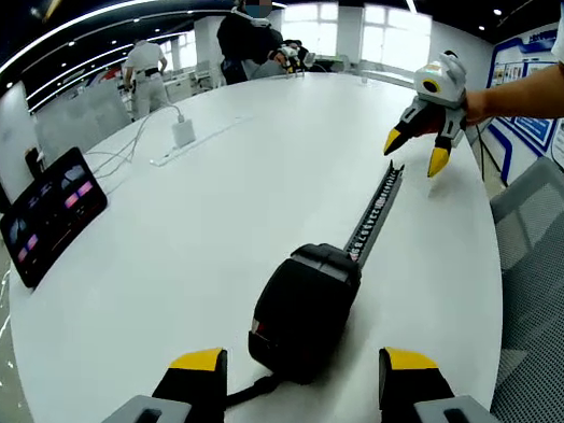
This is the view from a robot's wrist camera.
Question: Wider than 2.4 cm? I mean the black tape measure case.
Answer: Yes

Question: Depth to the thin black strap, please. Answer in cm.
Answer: I'd say 13.8 cm.

